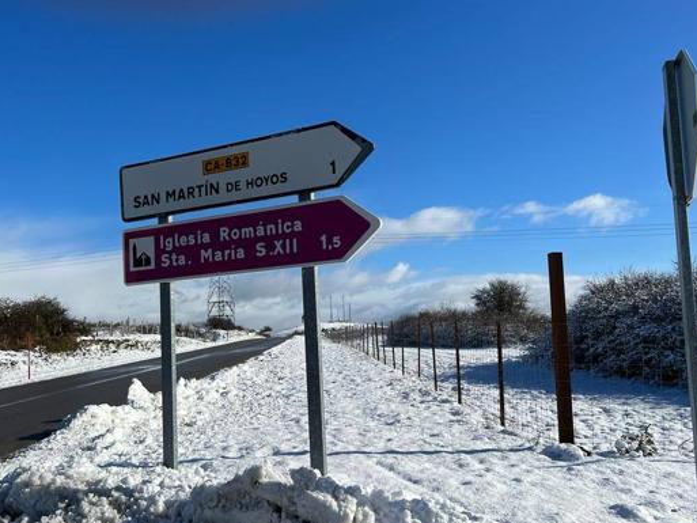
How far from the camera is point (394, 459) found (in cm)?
681

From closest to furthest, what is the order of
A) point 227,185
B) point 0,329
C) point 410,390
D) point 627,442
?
point 227,185 < point 627,442 < point 410,390 < point 0,329

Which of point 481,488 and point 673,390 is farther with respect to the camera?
point 673,390

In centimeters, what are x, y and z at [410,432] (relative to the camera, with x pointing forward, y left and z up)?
(846, -81, -222)

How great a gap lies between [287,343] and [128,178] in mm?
53551

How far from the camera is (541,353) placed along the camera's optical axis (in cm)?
1967

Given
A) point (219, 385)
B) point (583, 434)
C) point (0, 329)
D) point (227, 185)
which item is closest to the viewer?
point (227, 185)

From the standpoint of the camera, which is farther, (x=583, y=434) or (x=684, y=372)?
(x=684, y=372)

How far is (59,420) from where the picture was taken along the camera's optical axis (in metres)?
12.5

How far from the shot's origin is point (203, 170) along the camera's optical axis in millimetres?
5869

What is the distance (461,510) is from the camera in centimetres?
469

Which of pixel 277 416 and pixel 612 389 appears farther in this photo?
pixel 612 389

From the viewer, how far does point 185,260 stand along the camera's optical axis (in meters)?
5.91

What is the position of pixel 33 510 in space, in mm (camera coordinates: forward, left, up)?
(4883, 2389, -1883)

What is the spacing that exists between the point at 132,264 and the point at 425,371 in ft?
45.6

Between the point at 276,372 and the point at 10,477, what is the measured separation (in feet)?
49.4

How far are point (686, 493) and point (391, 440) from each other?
3.36m

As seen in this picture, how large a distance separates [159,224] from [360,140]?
2242 millimetres

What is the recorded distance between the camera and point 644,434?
7.34m

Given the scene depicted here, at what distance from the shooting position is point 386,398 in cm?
1210

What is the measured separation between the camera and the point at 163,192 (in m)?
6.10

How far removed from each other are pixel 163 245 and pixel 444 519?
136 inches

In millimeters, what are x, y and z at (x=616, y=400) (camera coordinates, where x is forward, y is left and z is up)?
(12883, -5234, -2712)
